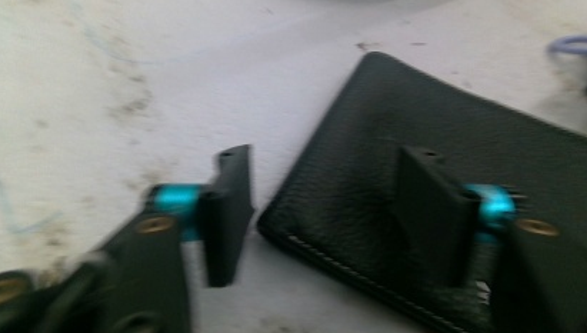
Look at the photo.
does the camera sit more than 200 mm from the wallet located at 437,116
no

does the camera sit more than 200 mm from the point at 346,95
no

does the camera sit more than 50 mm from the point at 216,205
yes

